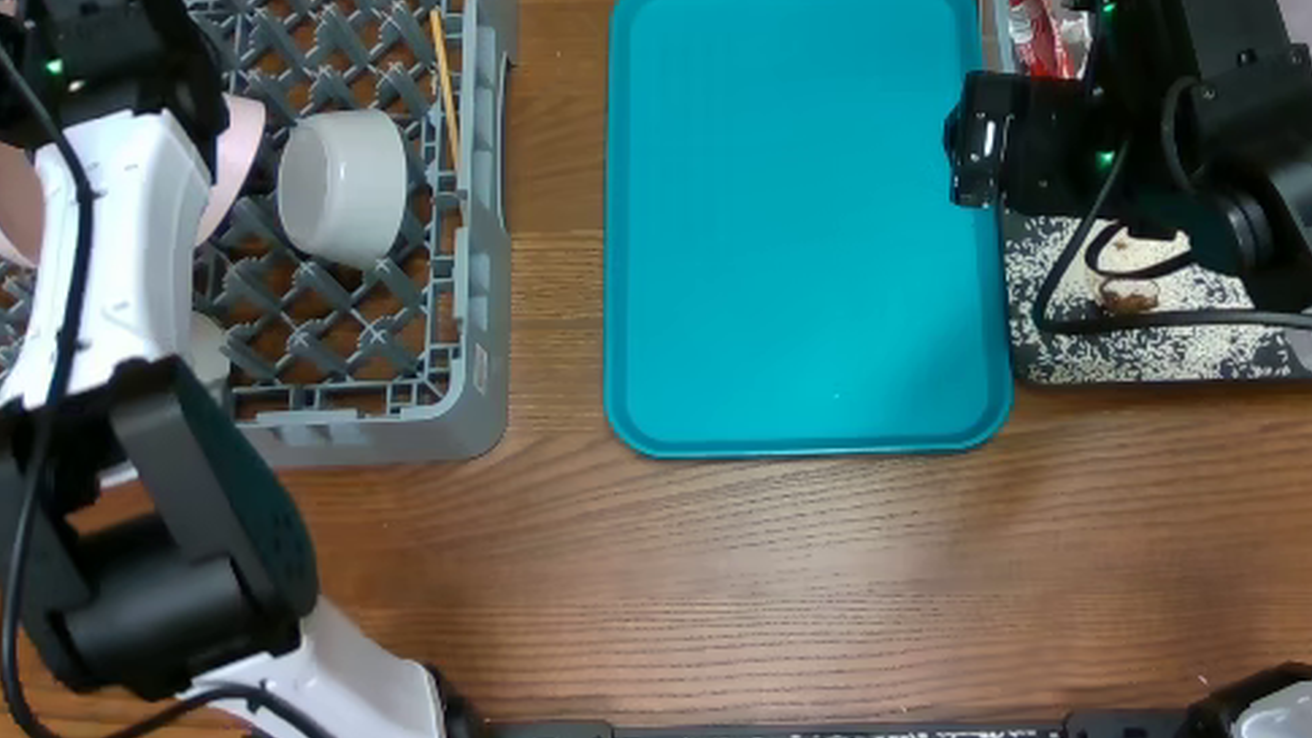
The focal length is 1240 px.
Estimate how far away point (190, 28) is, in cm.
67.9
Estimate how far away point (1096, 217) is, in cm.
60.6
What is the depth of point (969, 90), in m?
0.60
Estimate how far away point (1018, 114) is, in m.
0.60
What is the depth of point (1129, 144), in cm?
55.4
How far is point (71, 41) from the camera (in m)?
0.63
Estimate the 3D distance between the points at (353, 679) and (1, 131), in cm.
37.2
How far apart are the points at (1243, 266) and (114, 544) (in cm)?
43.8
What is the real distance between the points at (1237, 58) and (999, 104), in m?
0.15
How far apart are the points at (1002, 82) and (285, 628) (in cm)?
40.3
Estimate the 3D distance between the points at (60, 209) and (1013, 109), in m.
0.44
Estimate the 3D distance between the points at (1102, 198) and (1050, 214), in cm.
3.1
